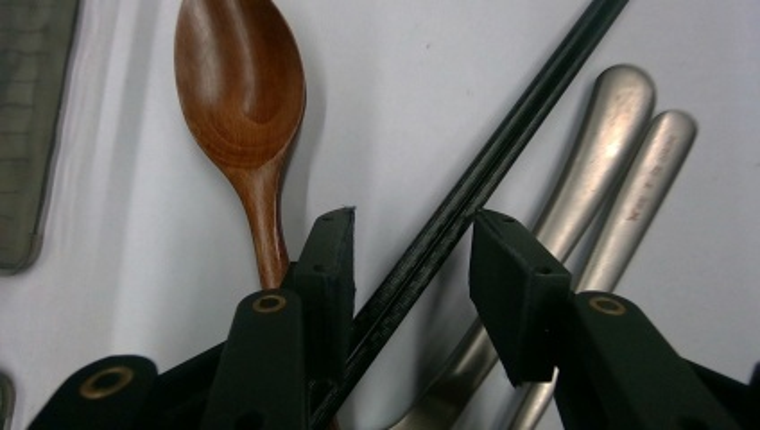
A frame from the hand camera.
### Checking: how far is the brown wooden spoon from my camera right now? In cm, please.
About 11.9 cm.

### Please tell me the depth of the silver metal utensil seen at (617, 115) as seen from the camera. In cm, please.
About 11.6 cm.

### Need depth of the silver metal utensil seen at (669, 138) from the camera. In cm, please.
About 11.7 cm.

